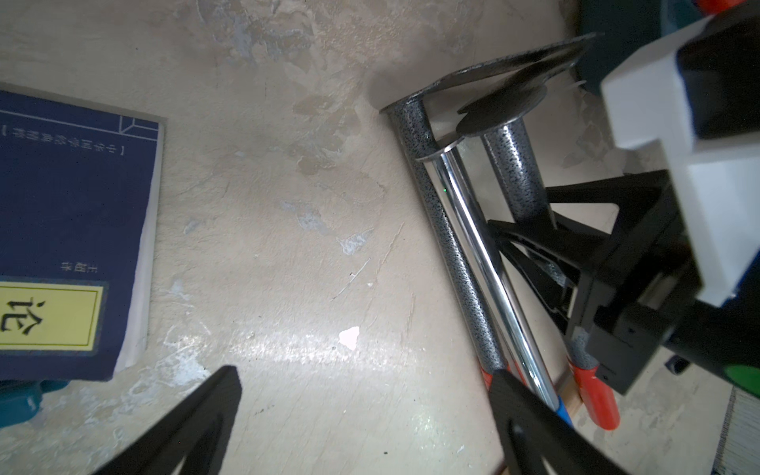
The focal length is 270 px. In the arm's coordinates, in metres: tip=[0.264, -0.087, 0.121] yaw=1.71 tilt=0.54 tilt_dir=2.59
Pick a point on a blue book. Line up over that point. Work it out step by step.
Blue book: at (80, 157)
Where the gripper would land: (317, 296)
Gap right in the image ~ -0.121 m
Gap up in the image ~ 0.085 m
Image right, in the arm's axes = (cos(yaw), sin(yaw)) = (cos(1.71), sin(1.71)) = (-0.139, 0.990)
Image up, in the arm's axes = (-sin(yaw), cos(yaw)) = (-0.990, -0.139)
Move = gap right * image right + gap up * image up = -0.121 * (-0.139, 0.990) + 0.085 * (-0.990, -0.139) = (-0.067, -0.132) m
Target = tip + move = (0.264, -0.087) + (-0.067, -0.132) = (0.197, -0.219) m
Distance to move = sqrt((-0.067)**2 + (-0.132)**2) = 0.148 m
Already lined up (within 0.02 m)? 0.148 >= 0.02, so no
